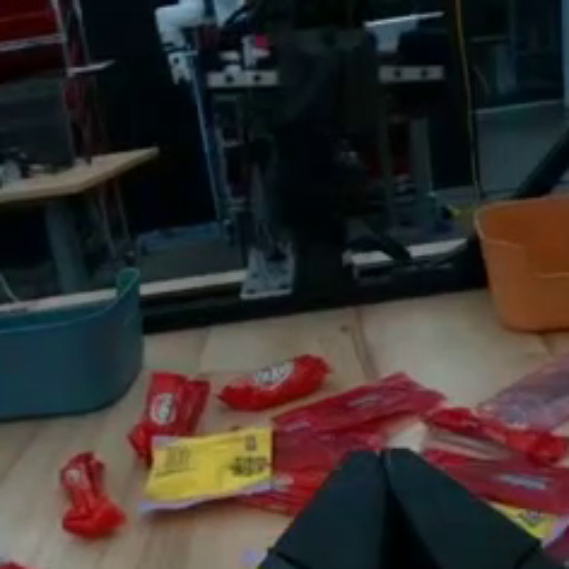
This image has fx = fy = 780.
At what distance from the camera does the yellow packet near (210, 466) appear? 18.7 in
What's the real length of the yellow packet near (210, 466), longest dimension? 2.9 in
